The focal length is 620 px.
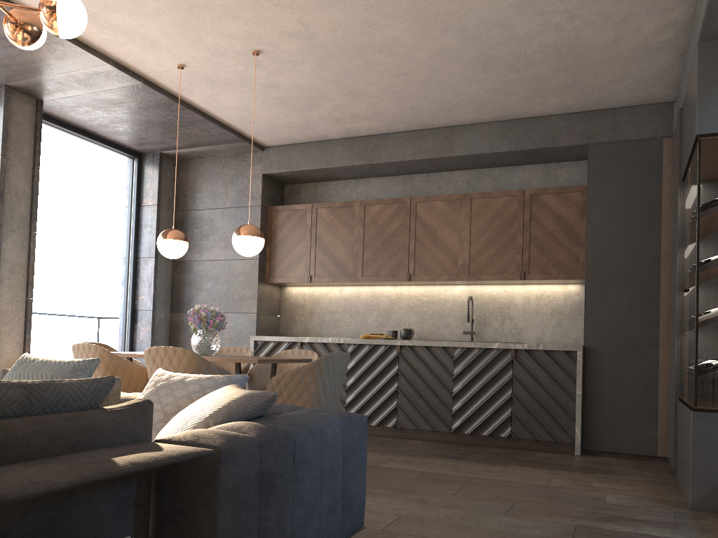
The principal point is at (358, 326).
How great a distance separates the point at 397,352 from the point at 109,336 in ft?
10.5

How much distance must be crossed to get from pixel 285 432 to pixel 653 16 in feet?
12.1

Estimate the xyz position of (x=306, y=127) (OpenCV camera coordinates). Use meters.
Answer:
(-0.52, -1.99, 6.20)

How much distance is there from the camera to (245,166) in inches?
274

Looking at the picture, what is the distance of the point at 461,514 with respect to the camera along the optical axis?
3.29 m

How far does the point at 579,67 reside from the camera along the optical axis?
4.71 metres

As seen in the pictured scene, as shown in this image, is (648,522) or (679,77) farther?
(679,77)

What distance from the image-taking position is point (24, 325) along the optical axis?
552 cm

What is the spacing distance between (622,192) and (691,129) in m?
1.43

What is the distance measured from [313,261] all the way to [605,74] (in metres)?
3.32

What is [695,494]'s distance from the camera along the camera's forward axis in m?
3.57

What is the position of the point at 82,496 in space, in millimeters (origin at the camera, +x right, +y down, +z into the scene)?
(-705, 435, 1578)

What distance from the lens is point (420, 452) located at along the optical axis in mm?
5238

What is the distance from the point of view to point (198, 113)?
5.83 metres

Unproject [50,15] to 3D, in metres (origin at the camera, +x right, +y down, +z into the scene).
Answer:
(-1.29, -1.30, 2.59)

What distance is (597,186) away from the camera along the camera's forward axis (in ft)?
17.9

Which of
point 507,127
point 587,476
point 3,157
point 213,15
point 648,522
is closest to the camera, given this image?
point 648,522

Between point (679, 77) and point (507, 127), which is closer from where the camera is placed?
point (679, 77)

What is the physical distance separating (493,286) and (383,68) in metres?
2.46

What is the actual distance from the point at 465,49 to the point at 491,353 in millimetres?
2607

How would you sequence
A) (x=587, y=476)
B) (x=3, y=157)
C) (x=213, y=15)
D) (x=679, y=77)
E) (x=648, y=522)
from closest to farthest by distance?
(x=648, y=522) → (x=213, y=15) → (x=587, y=476) → (x=679, y=77) → (x=3, y=157)

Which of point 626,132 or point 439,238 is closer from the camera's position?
point 626,132

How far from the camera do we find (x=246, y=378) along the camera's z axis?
2.81 m
